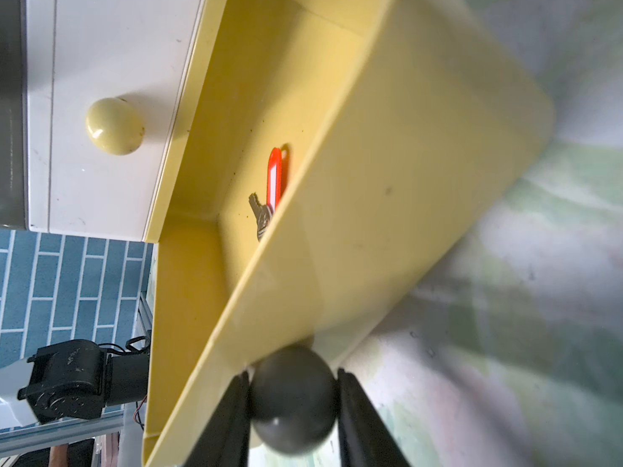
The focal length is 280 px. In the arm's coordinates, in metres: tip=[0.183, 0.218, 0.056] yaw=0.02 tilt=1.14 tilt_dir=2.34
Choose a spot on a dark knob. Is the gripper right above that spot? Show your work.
Dark knob: pixel (292, 403)
Spot straight below the gripper: (381, 369)
Error right in the picture ≈ 0.015 m (measured parallel to the ground, though from here the point appears left of the landing spot)
Error up in the picture ≈ 0.000 m
Picture right, in the arm's axes = (cos(yaw), sin(yaw)) = (cos(0.02), sin(0.02)) = (1.000, 0.020)
Picture up, in the arm's axes = (-sin(yaw), cos(yaw)) = (-0.020, 1.000)
Move = error right · picture right + error up · picture up = 0.015 · (1.000, 0.020) + 0.000 · (-0.020, 1.000) = (0.015, 0.000) m
New position = tip + move = (0.183, 0.218) + (0.015, 0.000) = (0.198, 0.218) m
Length of the move = √(0.015² + 0.000²) = 0.015 m
Lined up (within 0.02 m)? 0.015 < 0.02, so yes
